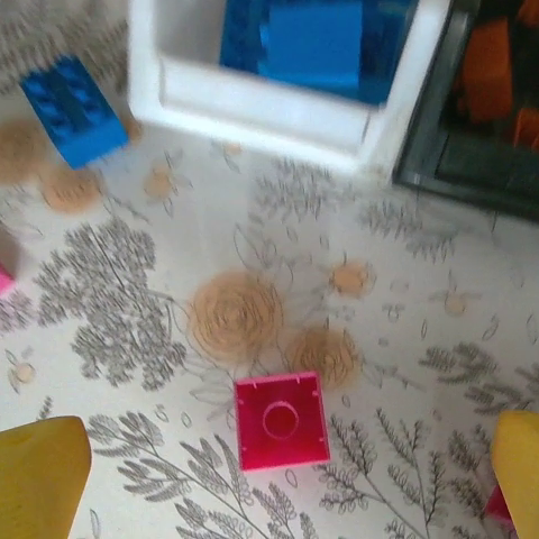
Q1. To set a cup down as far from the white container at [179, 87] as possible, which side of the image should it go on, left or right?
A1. right

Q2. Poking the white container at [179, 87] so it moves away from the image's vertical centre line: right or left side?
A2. right

